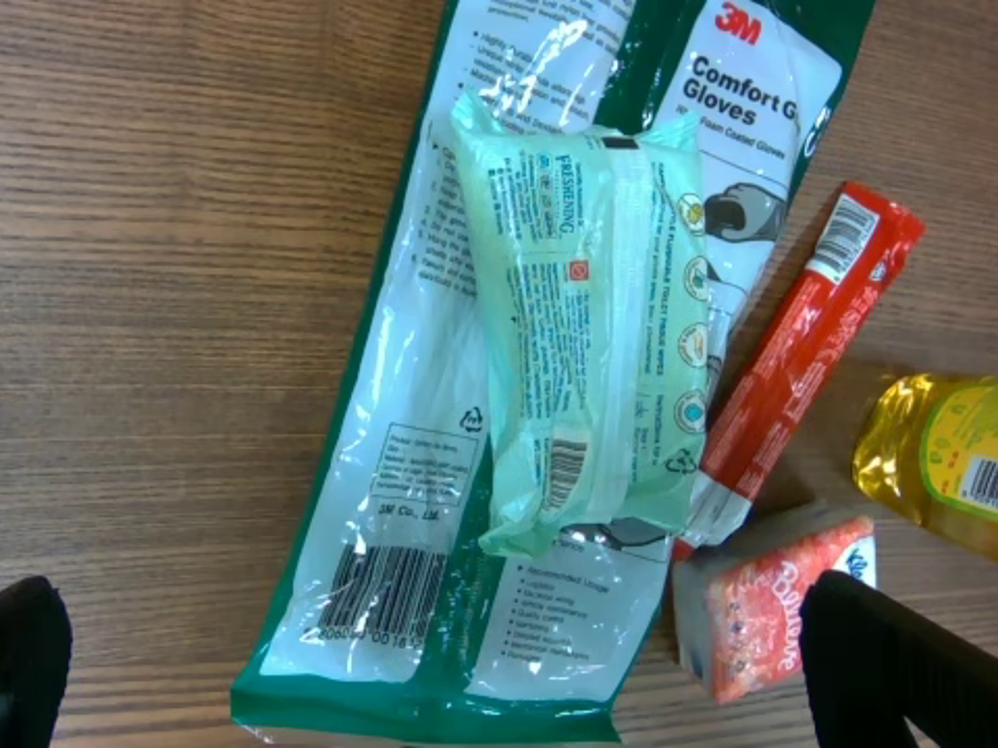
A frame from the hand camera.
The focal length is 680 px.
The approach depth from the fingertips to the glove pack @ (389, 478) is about 3.7 inches.
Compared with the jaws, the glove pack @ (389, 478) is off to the left.
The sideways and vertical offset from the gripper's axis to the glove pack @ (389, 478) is 0.7 inches left and 1.7 inches down.
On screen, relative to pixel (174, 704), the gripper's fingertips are higher.
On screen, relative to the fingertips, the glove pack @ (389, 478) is higher.
